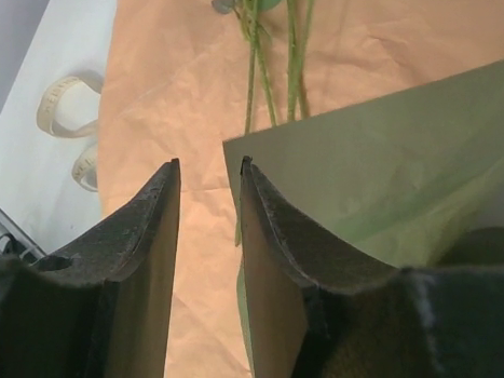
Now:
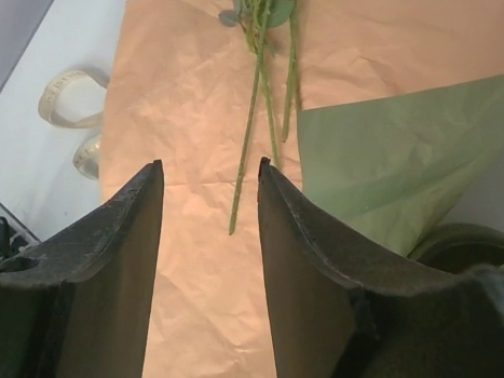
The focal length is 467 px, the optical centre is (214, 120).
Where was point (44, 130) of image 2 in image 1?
[46, 140]
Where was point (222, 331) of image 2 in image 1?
[233, 353]
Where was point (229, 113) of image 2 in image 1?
[228, 111]
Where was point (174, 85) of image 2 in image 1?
[168, 84]
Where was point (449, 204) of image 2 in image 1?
[466, 226]
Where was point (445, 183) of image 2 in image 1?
[456, 201]
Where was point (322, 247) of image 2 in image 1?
on the gripper
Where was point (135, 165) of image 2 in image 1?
[133, 174]
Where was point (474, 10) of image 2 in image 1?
out of view
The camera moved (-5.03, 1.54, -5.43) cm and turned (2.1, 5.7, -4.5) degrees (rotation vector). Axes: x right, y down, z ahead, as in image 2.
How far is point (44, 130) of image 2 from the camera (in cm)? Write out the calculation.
In image 1: (46, 140)
Lens distortion: small
Corrected for the turn = (46, 140) rotated by (-2.1, -5.7, 4.5) degrees = (-11, 143)
Disparity in x = -11 - 44 = -55 px
Pixels from centre = -11 - 214 = -225 px
Depth = (focal length * move right - pixels from centre * move ahead) / disparity = (467 * (-5.03) - (-225) * (-5.43)) / (-55) = (-2349.01 - 1221.75) / (-55) = -3570.76 / (-55) = 64.9 cm
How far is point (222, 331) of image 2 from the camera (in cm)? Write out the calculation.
In image 1: (233, 353)
Lens distortion: small
Corrected for the turn = (233, 353) rotated by (-2.1, -5.7, 4.5) degrees = (167, 374)
Disparity in x = 167 - 222 = -55 px
Pixels from centre = 167 - 214 = -47 px
Depth = (focal length * move right - pixels from centre * move ahead) / disparity = (467 * (-5.03) - (-47) * (-5.43)) / (-55) = (-2349.01 - 255.21) / (-55) = -2604.22 / (-55) = 47.3 cm
